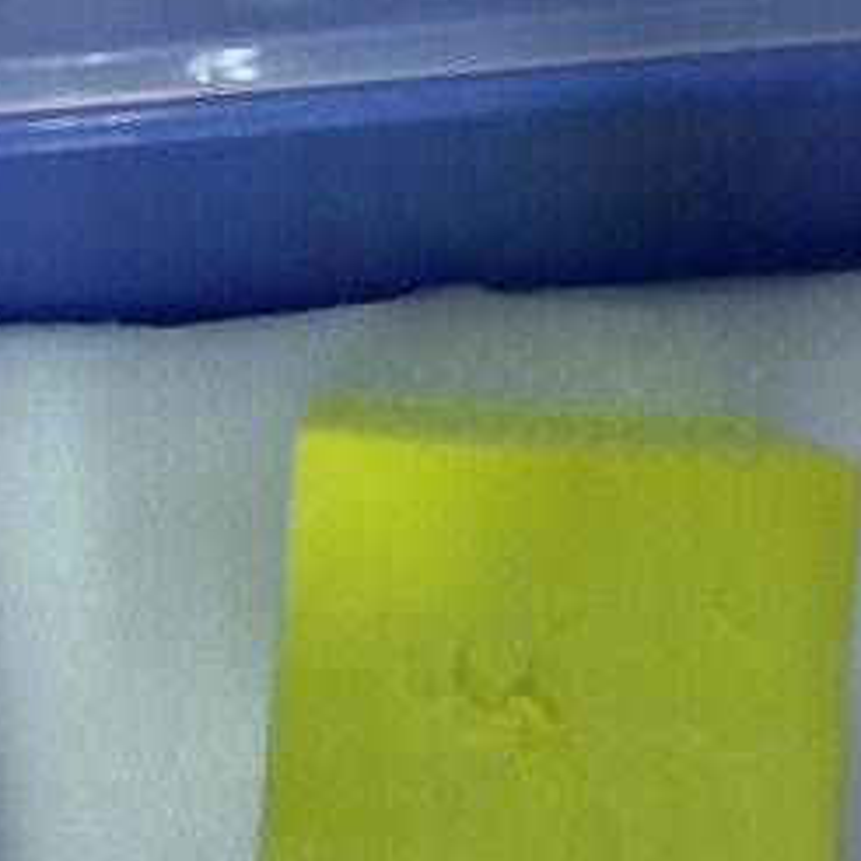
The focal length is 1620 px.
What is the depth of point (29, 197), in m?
0.197
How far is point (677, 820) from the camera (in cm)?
16.3
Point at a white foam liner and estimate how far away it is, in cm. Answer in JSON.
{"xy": [64, 733], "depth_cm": 22.7}
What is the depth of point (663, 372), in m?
0.224
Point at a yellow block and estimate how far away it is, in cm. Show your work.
Position in the image: (561, 712)
Opposite edges: (274, 702), (843, 747)
Size in pixels = sqrt((843 - 274)**2 + (747 - 702)**2) = 571 px
True size ~ 5.7 cm
Distance from the camera = focal length * true size / size in pixels = 1620 * 5.7 / 571 = 16.2 cm
